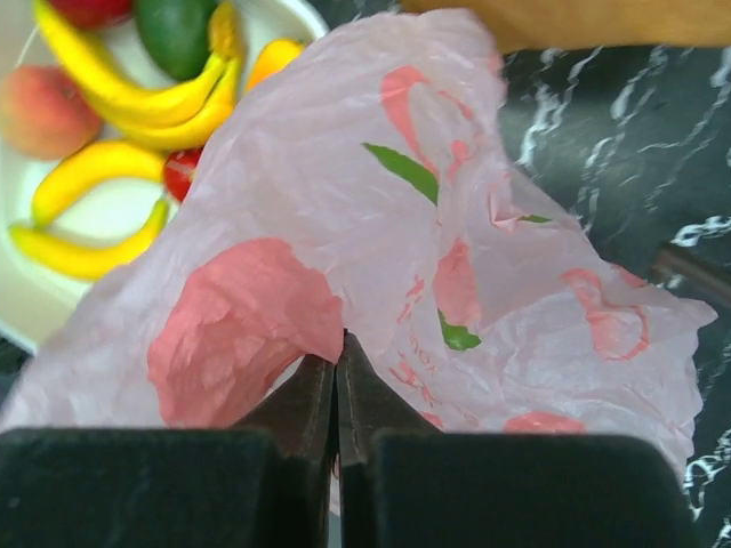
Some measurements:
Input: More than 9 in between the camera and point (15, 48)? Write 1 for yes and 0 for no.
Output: 1
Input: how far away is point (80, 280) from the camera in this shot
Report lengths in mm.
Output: Around 457 mm.
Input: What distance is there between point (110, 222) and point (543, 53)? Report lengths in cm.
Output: Around 41.2 cm.
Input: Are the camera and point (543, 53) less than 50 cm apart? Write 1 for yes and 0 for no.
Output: 1
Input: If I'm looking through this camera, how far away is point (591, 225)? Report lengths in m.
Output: Around 0.428 m.
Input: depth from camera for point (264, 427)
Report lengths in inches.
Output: Around 3.1 in.
